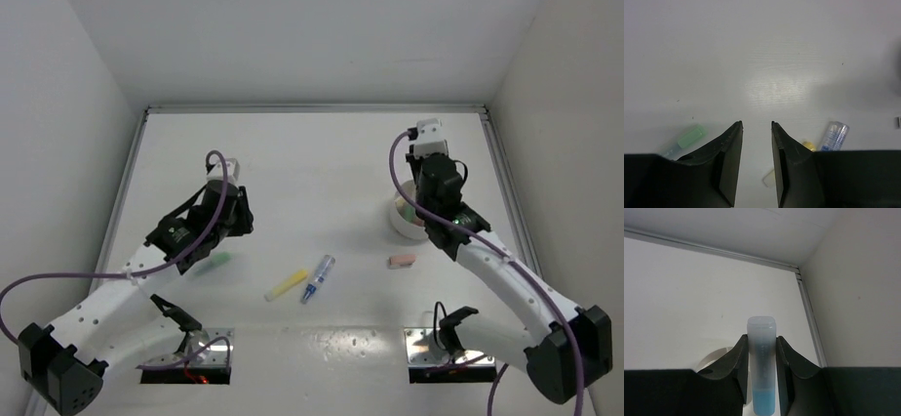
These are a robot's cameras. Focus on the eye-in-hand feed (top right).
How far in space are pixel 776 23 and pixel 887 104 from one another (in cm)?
30.5

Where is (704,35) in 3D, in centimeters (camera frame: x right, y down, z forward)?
(-10.8, -12.5, 30.7)

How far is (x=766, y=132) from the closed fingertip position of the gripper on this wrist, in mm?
181

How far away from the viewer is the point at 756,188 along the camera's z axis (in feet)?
1.06

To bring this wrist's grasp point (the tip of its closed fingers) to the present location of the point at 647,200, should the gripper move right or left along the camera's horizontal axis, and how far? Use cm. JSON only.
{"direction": "left", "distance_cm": 1.9}

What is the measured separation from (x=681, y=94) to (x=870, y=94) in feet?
1.27

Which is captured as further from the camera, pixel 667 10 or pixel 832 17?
pixel 832 17

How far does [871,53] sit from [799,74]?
0.18 meters

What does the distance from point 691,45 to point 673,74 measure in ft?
0.20

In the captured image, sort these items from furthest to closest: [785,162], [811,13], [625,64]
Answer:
1. [811,13]
2. [625,64]
3. [785,162]

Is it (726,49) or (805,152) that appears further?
(726,49)

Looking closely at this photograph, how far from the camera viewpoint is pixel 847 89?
0.36 metres

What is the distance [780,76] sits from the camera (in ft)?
1.09

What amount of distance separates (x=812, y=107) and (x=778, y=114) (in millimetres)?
73

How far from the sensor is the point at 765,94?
12.89 inches

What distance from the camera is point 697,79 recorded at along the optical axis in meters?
0.30

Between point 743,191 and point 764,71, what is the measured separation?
232 millimetres

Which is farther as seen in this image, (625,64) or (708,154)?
(625,64)

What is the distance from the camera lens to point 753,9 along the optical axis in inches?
12.79

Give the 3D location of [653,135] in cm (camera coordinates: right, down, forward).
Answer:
(-19.1, 5.4, 29.0)

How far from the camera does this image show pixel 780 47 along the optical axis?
0.33m

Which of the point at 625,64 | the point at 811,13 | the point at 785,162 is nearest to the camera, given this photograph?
the point at 785,162

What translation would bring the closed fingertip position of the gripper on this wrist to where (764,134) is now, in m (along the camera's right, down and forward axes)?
(0.007, 0.040, 0.177)

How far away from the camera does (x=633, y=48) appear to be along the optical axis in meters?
0.28

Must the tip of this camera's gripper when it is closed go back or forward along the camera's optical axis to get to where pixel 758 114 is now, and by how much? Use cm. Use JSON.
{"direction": "forward", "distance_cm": 17.5}

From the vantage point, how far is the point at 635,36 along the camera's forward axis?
0.28 meters

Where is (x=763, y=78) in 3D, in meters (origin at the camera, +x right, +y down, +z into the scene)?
(-0.002, -0.050, 0.327)
